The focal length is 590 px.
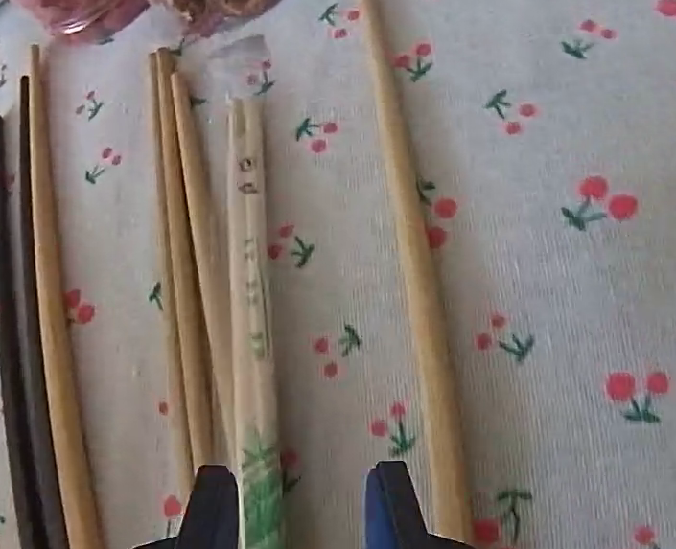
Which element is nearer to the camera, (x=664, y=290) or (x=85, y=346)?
(x=664, y=290)

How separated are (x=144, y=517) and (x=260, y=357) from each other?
2.12 inches

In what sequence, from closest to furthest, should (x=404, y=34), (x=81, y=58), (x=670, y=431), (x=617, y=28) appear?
(x=670, y=431), (x=617, y=28), (x=404, y=34), (x=81, y=58)

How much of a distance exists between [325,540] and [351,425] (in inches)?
1.08

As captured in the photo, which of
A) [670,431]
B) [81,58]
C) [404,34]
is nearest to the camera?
[670,431]

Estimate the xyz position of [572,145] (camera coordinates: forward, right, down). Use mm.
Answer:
(165, 58, -32)

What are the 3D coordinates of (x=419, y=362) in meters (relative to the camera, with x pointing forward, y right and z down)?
(0.158, 0.018, 0.020)

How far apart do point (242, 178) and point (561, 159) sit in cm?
8.6

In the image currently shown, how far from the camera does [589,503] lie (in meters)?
0.136

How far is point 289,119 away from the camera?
198mm

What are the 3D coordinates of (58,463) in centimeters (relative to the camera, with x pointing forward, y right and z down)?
(18.0, -7.7, 5.2)

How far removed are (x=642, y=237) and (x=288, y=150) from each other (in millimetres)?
97

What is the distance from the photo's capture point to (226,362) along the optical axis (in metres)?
0.175

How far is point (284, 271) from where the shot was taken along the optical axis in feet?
0.597

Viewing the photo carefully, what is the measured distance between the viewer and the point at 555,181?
16.3 centimetres

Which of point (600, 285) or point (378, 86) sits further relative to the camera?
point (378, 86)

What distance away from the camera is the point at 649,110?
160 mm

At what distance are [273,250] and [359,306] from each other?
3.0 cm

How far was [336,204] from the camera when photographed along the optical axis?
183 mm

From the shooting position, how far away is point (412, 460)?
0.154m

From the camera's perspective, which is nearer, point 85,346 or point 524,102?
point 524,102

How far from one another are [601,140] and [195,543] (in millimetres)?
130

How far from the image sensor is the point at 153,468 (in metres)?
0.176
